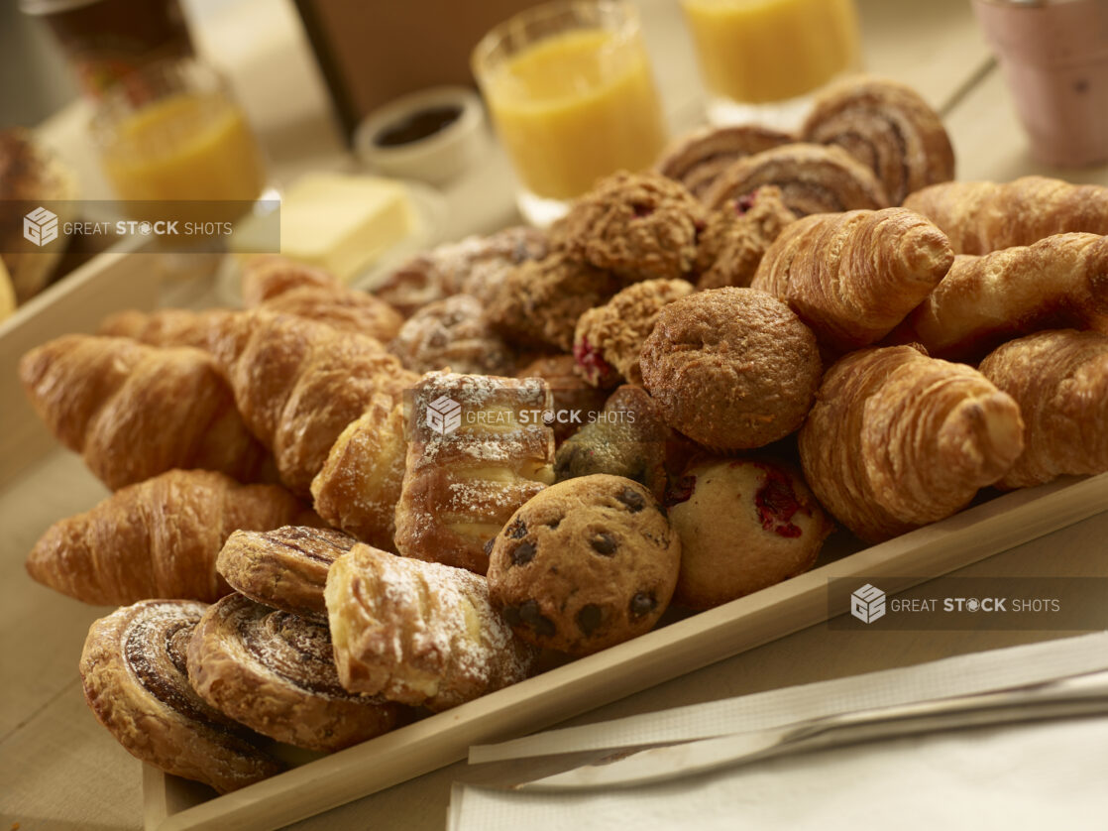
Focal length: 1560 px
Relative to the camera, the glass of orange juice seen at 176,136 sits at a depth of 83.8 cm.
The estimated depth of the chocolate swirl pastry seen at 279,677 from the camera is 47.4 cm.
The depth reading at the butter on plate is 77.9 cm.
